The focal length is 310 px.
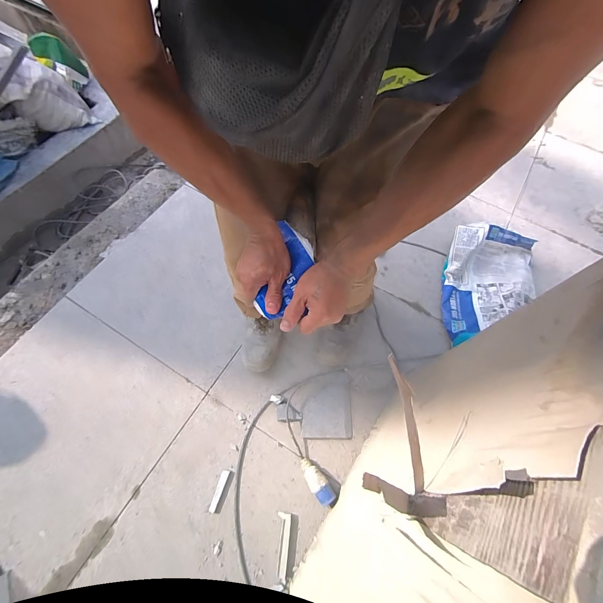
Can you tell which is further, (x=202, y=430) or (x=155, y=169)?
(x=155, y=169)

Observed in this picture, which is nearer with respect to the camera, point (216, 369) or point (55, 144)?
point (216, 369)

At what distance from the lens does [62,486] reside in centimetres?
78.6

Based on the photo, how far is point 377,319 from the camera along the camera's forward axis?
1032 mm

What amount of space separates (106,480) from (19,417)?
1.010 ft

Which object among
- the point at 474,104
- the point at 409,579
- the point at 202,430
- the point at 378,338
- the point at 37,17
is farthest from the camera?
the point at 37,17

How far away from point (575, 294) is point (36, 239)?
5.876ft

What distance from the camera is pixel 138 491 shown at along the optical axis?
792 mm

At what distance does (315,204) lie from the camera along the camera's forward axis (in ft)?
1.77

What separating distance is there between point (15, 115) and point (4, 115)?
3.6cm

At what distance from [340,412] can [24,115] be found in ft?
5.23

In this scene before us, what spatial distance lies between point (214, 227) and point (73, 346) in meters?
0.59

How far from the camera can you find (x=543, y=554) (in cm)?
20.5

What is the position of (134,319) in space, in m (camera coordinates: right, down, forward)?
(-0.531, 0.056, 0.977)

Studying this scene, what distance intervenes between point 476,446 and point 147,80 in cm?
51.1

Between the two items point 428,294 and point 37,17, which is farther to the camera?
point 37,17

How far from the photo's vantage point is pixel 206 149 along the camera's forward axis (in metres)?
0.35

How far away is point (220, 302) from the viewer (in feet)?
3.39

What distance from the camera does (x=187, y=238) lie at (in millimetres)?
1131

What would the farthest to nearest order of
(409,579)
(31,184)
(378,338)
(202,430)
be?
1. (31,184)
2. (378,338)
3. (202,430)
4. (409,579)

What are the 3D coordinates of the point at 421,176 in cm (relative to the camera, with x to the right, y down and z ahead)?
(13.1, -13.6, 33.4)

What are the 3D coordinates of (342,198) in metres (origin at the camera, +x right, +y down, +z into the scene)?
(0.063, -0.160, 0.476)

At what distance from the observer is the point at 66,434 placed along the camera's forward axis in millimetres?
833
